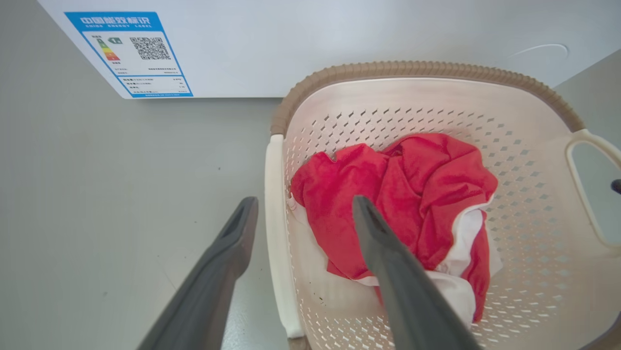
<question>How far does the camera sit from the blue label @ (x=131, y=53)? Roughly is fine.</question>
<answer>207 mm</answer>
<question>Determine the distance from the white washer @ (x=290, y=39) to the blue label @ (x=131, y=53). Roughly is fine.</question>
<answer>145 mm</answer>
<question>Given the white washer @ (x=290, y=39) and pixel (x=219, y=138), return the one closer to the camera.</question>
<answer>The white washer @ (x=290, y=39)</answer>
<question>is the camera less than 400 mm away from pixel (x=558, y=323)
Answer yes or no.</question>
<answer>Yes</answer>
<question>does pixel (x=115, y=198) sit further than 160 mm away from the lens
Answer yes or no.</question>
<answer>Yes</answer>
